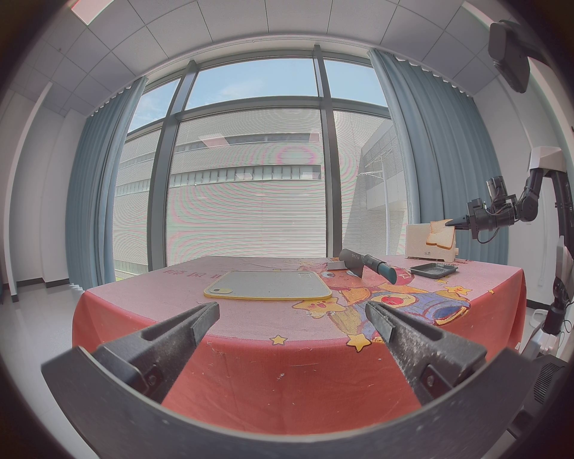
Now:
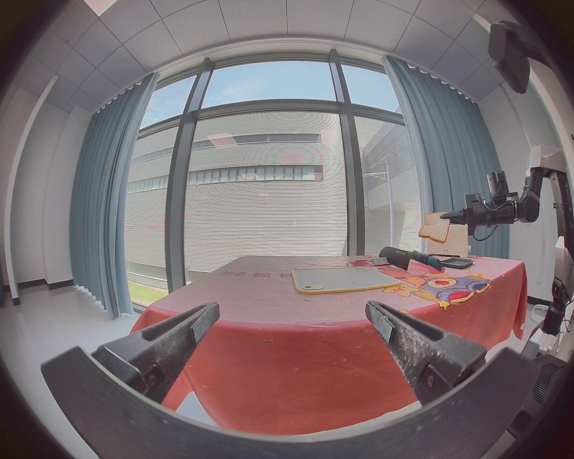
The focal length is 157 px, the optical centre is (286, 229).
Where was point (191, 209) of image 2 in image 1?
[173, 210]
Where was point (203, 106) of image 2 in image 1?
[186, 107]
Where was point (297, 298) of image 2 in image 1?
[195, 300]
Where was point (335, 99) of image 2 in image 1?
[322, 94]
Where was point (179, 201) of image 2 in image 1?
[161, 202]
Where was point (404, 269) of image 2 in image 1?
[359, 276]
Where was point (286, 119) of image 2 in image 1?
[266, 118]
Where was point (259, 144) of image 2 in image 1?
[238, 143]
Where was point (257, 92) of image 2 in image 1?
[239, 92]
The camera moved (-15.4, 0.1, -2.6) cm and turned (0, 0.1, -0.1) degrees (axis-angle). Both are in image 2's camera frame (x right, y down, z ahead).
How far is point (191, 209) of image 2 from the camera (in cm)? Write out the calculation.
Same point in image 1: (173, 210)
Lens distortion: too large to triangulate
Depth by eye ~ 104.7 cm
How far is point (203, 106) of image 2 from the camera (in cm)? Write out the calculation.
Same point in image 1: (186, 107)
Lens distortion: too large to triangulate
Depth by eye ~ 107.5 cm
